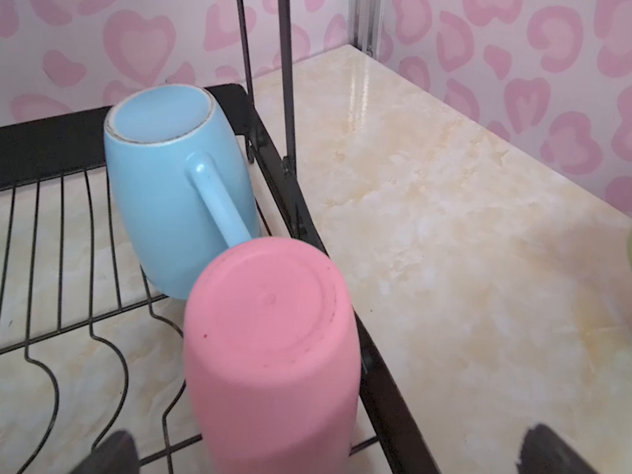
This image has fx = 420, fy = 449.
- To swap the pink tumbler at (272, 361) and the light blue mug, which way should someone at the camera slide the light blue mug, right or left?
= right
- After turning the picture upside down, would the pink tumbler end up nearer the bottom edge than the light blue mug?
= no
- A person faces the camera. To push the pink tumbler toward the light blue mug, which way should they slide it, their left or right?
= right
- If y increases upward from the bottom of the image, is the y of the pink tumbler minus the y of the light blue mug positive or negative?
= negative
